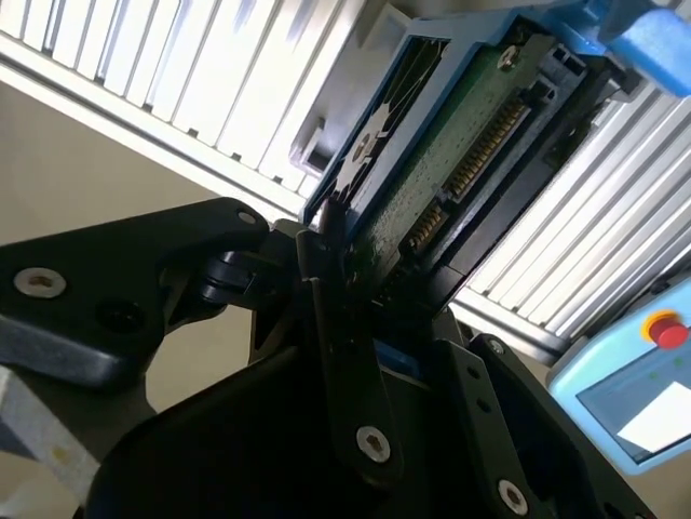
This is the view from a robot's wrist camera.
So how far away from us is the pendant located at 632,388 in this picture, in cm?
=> roughly 44.8 cm
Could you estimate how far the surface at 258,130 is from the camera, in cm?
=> roughly 36.3 cm
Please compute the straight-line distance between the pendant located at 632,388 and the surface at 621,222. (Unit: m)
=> roughly 0.186 m
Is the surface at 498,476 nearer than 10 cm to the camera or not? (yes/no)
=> yes
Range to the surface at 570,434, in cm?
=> roughly 9.5 cm
